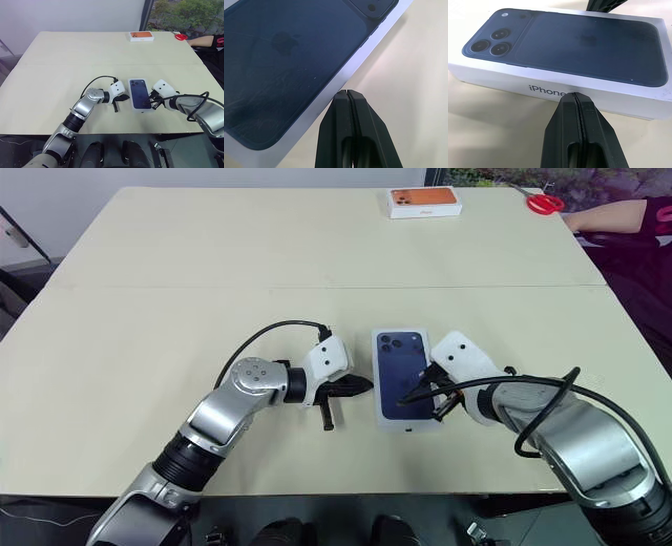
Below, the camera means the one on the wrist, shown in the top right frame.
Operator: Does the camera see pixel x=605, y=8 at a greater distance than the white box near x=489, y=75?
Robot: yes
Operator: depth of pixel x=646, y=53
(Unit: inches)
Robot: ~4.1 in
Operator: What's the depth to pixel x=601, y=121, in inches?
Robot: ~2.6 in
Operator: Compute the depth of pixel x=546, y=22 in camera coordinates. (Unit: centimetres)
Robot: ~12.8 cm
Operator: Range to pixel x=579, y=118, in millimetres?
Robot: ~67 mm
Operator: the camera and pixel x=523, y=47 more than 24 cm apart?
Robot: no
